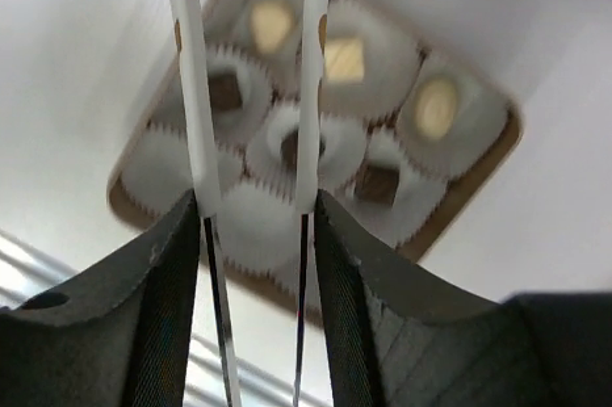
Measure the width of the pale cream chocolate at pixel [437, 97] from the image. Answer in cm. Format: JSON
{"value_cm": 2.5}

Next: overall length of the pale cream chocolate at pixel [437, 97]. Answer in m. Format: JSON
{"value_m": 0.039}

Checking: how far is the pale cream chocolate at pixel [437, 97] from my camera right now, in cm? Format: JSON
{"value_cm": 31.2}

